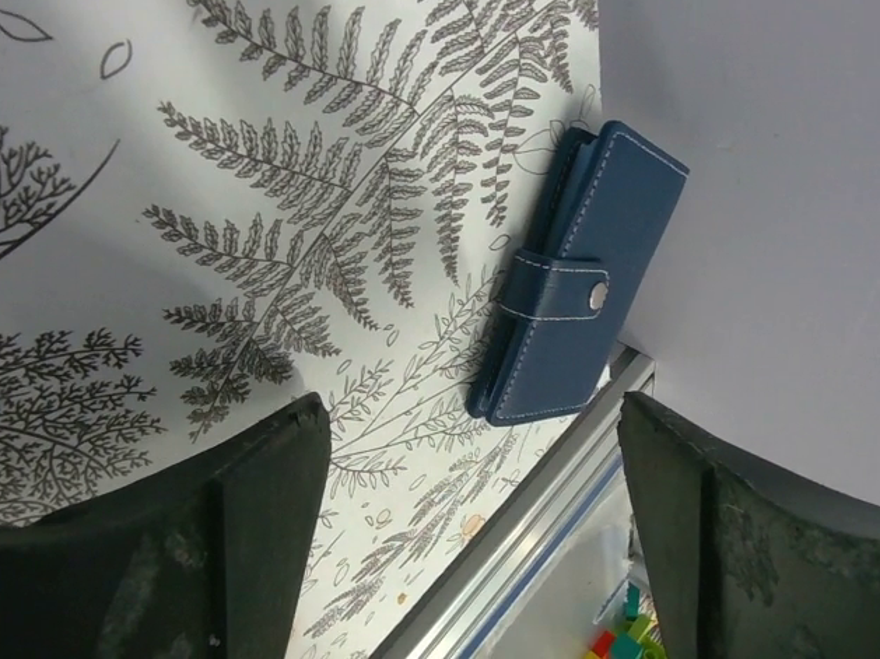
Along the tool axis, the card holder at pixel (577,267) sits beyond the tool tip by 5.9 centimetres.
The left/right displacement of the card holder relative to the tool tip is 3.3 centimetres right.
